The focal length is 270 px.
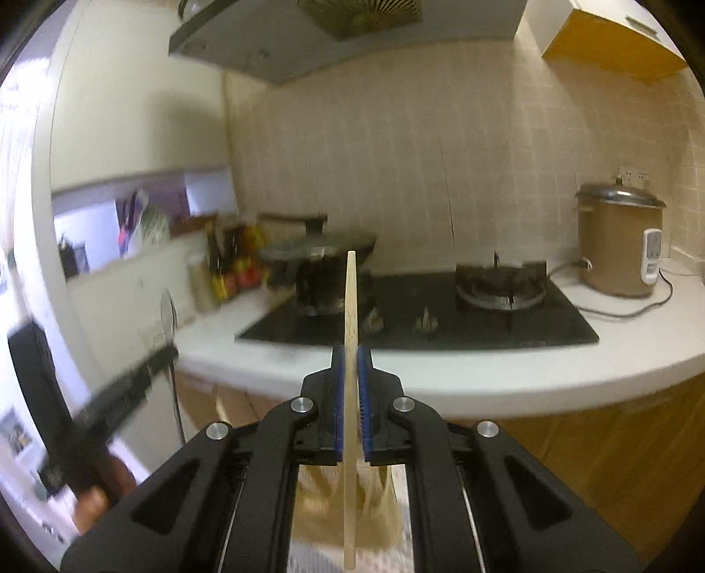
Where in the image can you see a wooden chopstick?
(351, 299)

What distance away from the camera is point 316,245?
55.9cm

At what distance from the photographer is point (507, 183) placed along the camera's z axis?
68.9 centimetres

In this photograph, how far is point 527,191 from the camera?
26.46 inches

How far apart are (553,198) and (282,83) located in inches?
40.49

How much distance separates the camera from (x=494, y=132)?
0.645 metres

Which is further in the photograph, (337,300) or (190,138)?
(190,138)

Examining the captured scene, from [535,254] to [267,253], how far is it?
2.614ft

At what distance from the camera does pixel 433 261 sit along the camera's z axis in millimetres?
863

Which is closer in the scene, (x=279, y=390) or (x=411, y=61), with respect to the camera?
(x=279, y=390)

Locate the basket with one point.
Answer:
(374, 524)

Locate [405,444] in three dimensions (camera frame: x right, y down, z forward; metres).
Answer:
(0.015, 0.044, 0.065)

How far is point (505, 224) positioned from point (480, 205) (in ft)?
0.327

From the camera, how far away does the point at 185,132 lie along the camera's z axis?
736mm

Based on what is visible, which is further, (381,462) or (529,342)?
(529,342)

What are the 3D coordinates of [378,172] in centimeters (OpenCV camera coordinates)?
(8.8, -37.0, 82.1)

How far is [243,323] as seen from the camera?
66.1 centimetres

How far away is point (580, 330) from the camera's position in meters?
0.337

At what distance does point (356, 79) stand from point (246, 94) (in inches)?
18.75
